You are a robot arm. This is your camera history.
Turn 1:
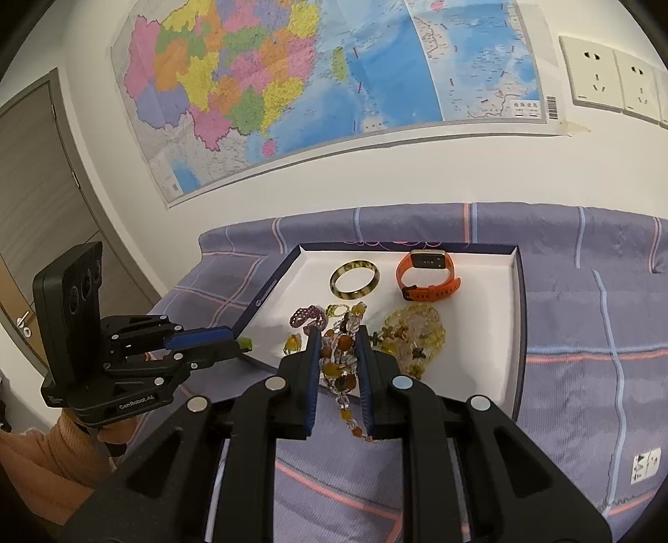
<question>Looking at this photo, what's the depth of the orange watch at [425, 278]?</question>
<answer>0.280 m</answer>
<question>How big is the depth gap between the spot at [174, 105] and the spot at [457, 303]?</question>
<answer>0.156 m</answer>
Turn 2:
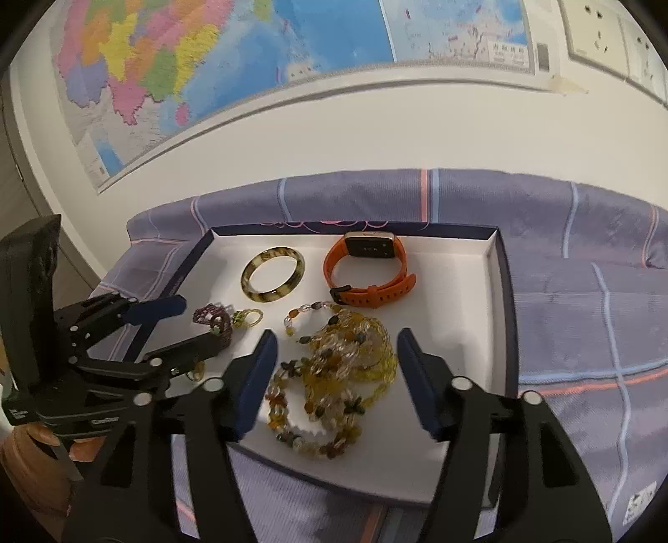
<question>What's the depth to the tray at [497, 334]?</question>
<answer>0.140 m</answer>
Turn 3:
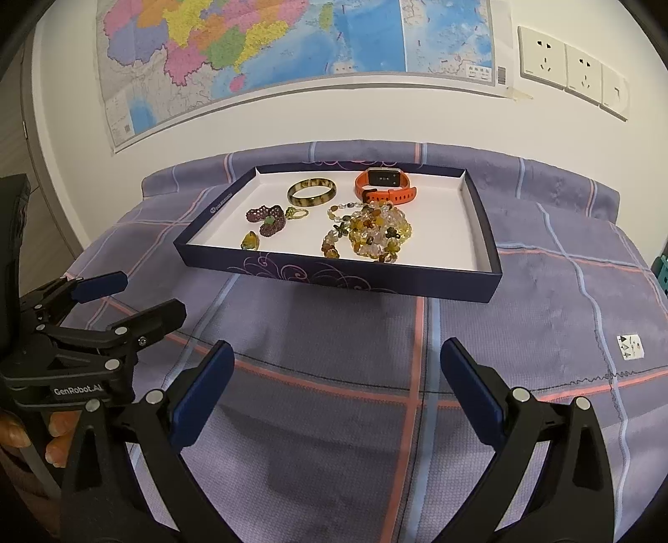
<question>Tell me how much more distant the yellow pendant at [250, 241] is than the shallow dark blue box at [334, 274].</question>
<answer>0.057 m</answer>
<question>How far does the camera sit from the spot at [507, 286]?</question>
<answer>0.181 m</answer>
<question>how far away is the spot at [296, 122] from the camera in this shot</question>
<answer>0.375 m</answer>
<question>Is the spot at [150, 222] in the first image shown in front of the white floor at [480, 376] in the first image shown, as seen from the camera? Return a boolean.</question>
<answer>false</answer>
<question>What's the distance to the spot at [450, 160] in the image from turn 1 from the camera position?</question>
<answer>0.286 m</answer>
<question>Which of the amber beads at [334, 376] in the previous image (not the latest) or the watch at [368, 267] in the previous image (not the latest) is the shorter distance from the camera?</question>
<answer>the amber beads</answer>
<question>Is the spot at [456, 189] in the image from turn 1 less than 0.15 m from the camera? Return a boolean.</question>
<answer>false</answer>
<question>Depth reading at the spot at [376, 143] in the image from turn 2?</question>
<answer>0.240 m</answer>
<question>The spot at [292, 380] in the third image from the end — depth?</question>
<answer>0.082 m</answer>
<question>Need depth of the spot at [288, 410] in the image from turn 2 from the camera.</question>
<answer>0.149 m</answer>
